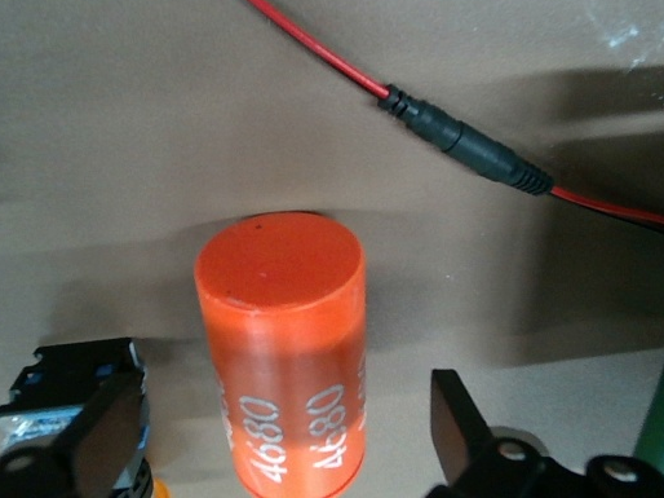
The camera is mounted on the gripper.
Seen from the wrist camera, the orange cylinder @ (283, 356) sits off the gripper axis vertically, at 2.6 cm up.
